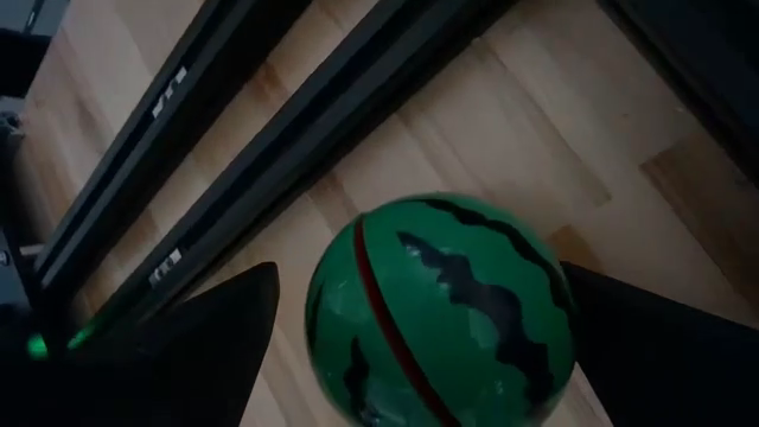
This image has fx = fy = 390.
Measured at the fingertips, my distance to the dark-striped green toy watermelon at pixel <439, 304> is 0.038 m.
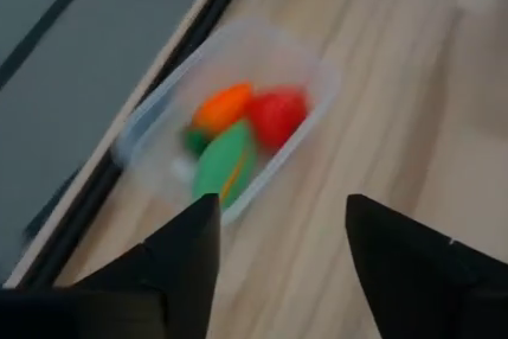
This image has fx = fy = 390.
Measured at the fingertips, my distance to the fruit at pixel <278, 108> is 0.247 m.
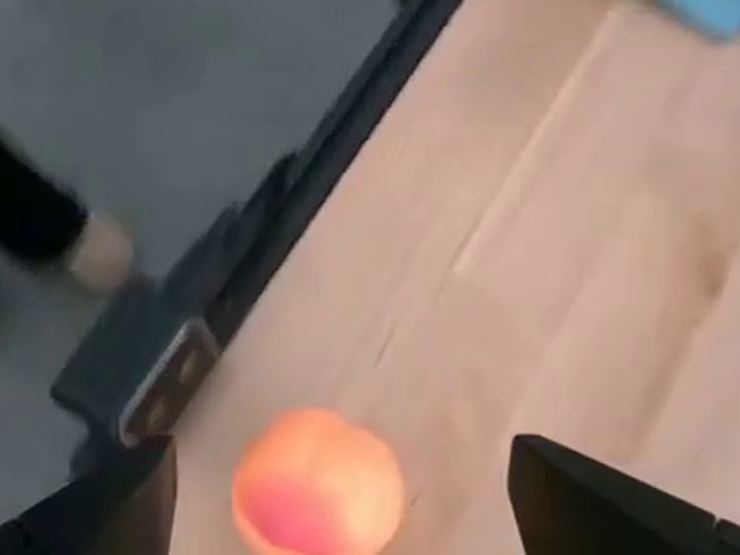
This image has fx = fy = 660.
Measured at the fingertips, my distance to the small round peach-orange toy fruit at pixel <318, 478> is 0.084 m.
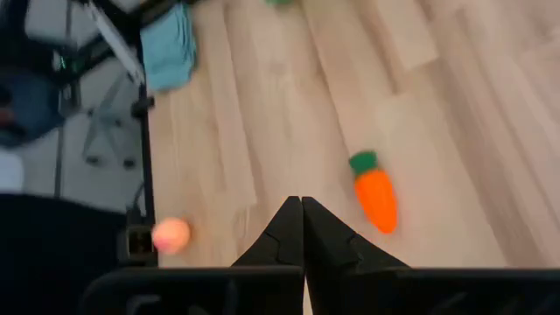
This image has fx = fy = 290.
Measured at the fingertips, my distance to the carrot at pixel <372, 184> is 0.222 m.
